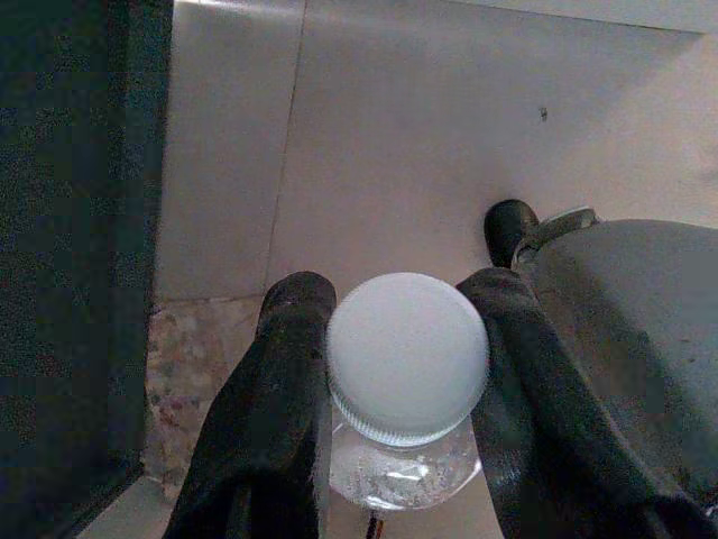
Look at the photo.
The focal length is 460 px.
**Question:** Which of the white cap at pixel (406, 361) or the surface at (157, 321) is the shorter distance from the camera?
**Answer:** The white cap at pixel (406, 361) is closer.

**Question:** How far is the white cap at pixel (406, 361) located from the surface at (448, 61)? Round it.
**Answer:** About 62 centimeters, straight-line.

**Question:** Please report the distance between the lens and the surface at (328, 110). Round it.
**Answer:** The depth is 66 centimeters.

